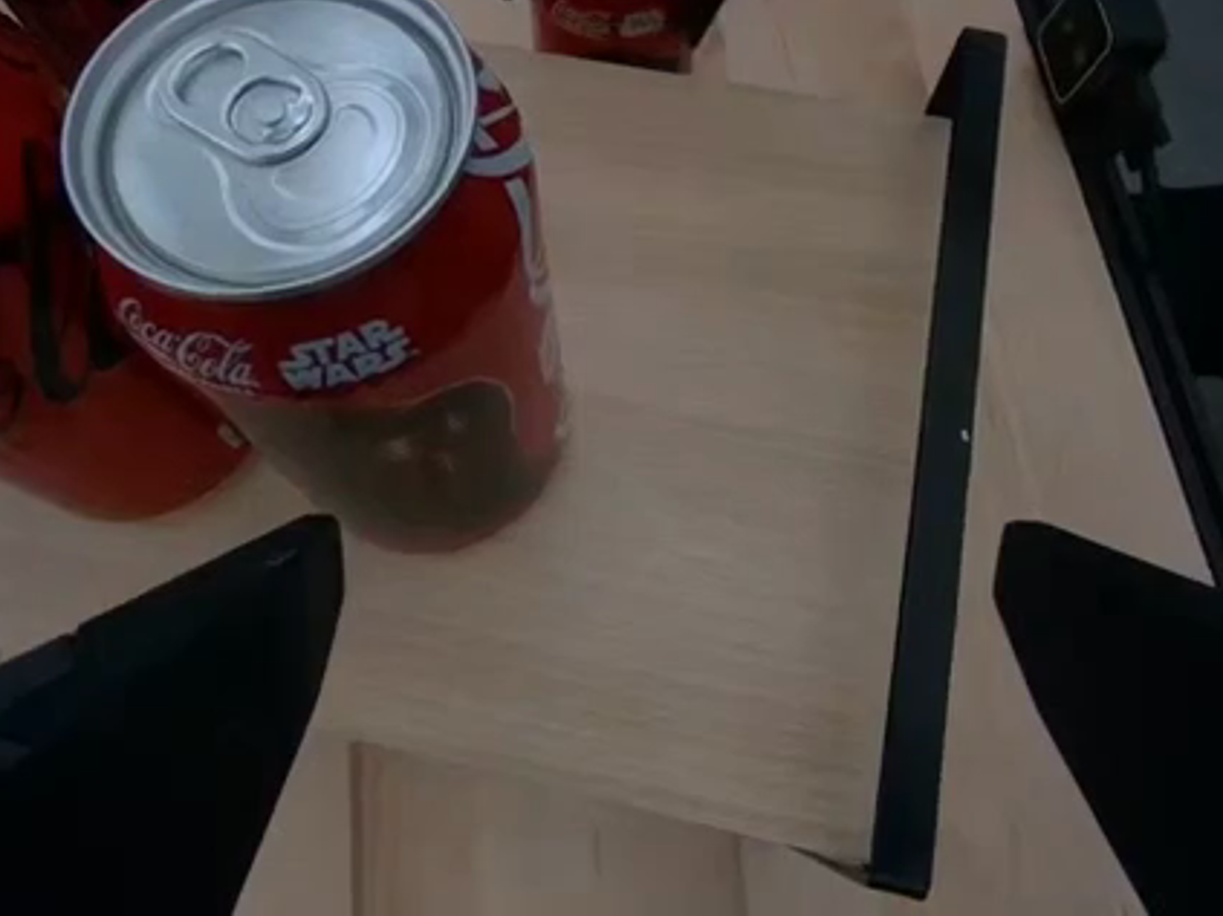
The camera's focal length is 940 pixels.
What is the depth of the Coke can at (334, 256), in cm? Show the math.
True size ≈ 5.7 cm
Endpoints: (202, 388), (501, 90)
Size in pixels = √((501 − 202)² + (388 − 90)²) = 422 px
Depth = focal length × true size / size in pixels = 940 × 5.7 / 422 = 12.7 cm
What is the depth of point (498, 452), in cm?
17.7
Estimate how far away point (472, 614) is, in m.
0.219
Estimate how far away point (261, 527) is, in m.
0.228
